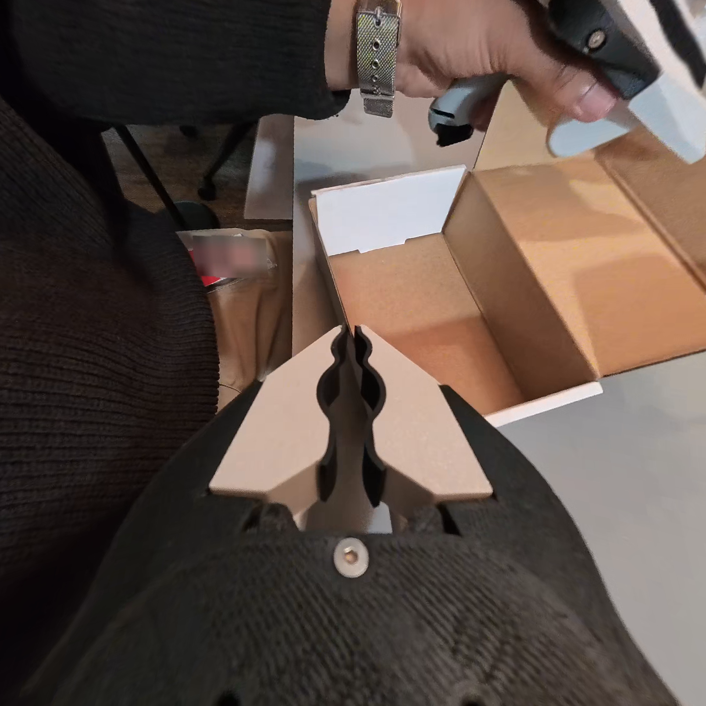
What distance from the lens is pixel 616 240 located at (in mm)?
177

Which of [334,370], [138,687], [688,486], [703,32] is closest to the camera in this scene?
[138,687]

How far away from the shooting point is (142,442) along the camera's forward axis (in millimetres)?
177

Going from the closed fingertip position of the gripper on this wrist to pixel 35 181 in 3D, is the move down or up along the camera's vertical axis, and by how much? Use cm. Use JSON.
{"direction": "up", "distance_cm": 8.1}

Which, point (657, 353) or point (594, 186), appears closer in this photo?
point (657, 353)

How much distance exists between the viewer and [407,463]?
70mm

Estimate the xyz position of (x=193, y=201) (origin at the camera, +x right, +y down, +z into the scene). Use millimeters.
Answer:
(-614, -584, 1143)

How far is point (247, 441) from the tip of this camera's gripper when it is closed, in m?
0.090

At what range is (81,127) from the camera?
8.93 inches

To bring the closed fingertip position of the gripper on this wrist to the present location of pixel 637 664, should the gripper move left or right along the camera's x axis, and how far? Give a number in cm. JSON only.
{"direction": "right", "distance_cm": 4.1}

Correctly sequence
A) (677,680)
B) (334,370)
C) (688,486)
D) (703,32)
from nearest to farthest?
(334,370) → (677,680) → (688,486) → (703,32)

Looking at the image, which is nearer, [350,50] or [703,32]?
[350,50]

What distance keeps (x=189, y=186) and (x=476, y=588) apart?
4.842 ft

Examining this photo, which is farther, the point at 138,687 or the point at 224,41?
the point at 224,41

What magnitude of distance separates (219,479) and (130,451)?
0.144 metres

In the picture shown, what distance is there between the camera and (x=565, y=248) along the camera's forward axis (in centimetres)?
17.4

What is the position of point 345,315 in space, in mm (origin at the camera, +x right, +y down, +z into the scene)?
(-4, -20, 156)

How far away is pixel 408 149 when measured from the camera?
273 millimetres

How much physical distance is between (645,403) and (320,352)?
22.7 centimetres

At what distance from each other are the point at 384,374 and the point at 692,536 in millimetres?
219

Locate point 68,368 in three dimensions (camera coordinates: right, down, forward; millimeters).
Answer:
(-143, 8, 149)

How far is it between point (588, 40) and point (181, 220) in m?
1.192

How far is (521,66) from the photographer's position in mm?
156

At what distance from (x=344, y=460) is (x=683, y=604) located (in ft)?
0.636

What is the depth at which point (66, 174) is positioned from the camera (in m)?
0.179

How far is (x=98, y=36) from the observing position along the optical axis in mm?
167

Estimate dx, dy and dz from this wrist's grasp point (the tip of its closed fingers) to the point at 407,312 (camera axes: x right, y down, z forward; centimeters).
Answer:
(3.9, -1.4, 5.8)
